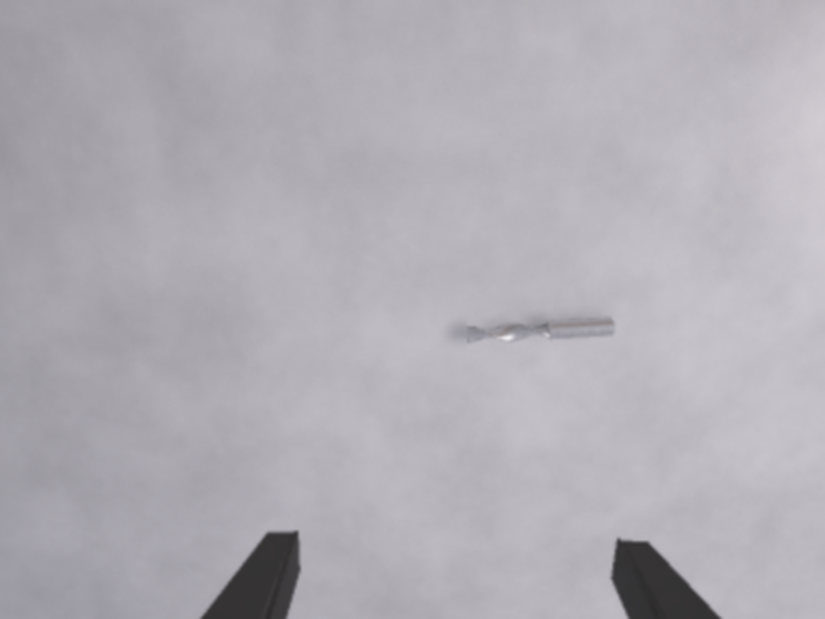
Query: Relative to the gripper, how far over to the left or right is the drill bit at (548, 329)? A rough figure will do. Don't use digits.
Result: Six centimetres right.
Query: Relative to the gripper, how far over to the left or right is the point at (291, 289)? A rough figure will do. Don't use digits.
Result: Eight centimetres left.
Query: Self-check: in my camera frame, up or down to aim at the point at (291, 289)?
Result: Up.
